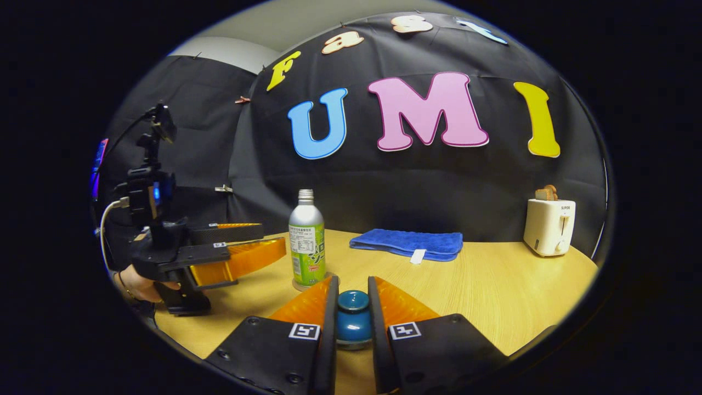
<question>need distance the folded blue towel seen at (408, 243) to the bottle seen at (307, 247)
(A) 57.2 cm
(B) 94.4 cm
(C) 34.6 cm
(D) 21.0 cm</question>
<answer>C</answer>
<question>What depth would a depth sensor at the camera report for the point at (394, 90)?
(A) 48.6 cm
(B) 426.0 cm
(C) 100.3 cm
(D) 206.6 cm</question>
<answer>A</answer>
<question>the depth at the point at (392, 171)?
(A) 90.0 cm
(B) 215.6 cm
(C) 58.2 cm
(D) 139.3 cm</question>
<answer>C</answer>
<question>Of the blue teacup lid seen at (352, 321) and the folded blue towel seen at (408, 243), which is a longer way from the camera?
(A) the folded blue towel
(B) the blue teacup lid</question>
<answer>A</answer>
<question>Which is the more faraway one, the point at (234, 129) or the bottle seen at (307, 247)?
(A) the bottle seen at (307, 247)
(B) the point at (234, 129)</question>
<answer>B</answer>
